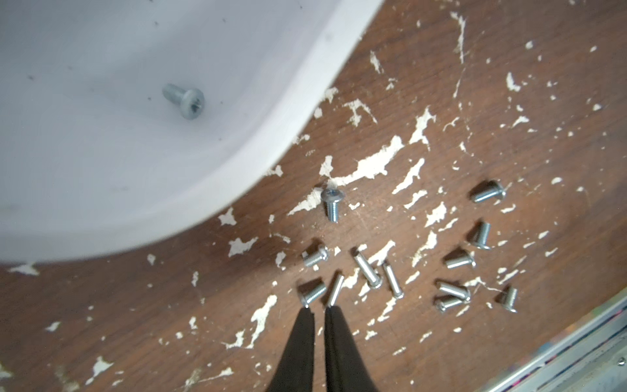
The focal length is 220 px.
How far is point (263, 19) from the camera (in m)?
0.084
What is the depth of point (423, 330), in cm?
15.5
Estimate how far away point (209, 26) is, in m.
0.081
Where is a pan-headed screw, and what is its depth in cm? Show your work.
Pixel: (373, 278)
Endpoints: (354, 254), (379, 287)
Apparent size = sqrt((379 - 354)^2 + (287 - 254)^2) = 41 px
Physical size ≈ 2.4 cm
Depth = focal length * physical size / apparent size = 220 * 2.4 / 41 = 12.9 cm
